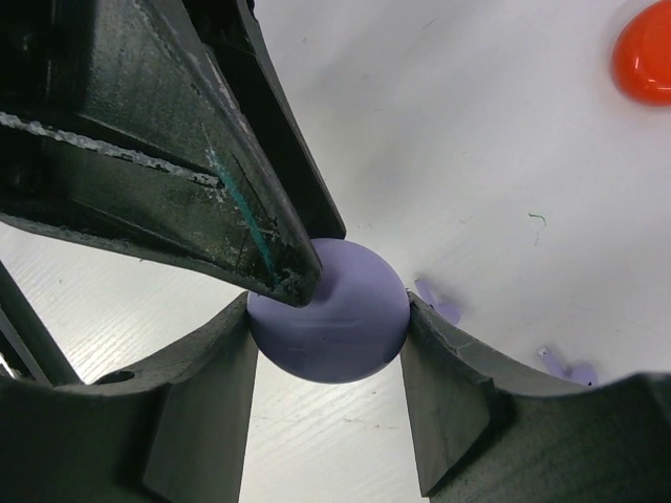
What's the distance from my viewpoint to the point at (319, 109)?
It's roughly 9.5 inches from the lens.

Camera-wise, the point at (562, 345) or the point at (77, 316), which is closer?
The point at (562, 345) sits closer.

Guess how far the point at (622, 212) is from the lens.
The point at (622, 212) sits about 8.3 inches away.

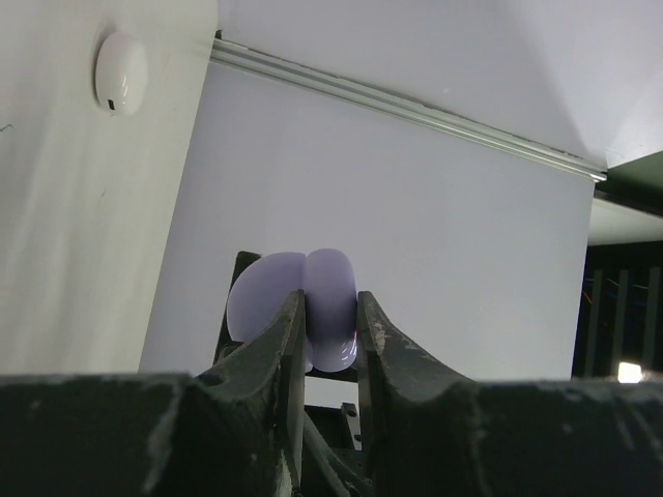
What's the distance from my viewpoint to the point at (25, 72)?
It's roughly 6.4 inches from the lens.

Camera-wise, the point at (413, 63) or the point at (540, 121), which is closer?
The point at (413, 63) sits closer.

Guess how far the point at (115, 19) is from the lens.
The point at (115, 19) sits about 9.5 inches away.

